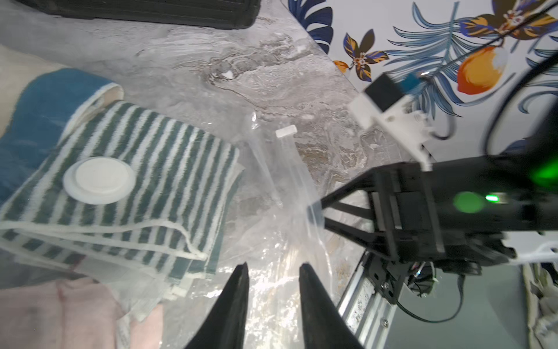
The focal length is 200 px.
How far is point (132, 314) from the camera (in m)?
0.207
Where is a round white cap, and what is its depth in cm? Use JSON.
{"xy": [98, 180], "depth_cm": 19.0}
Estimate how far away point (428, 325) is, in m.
0.345
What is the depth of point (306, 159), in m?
0.373
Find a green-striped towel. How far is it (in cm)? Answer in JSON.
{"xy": [144, 156], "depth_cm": 22.8}
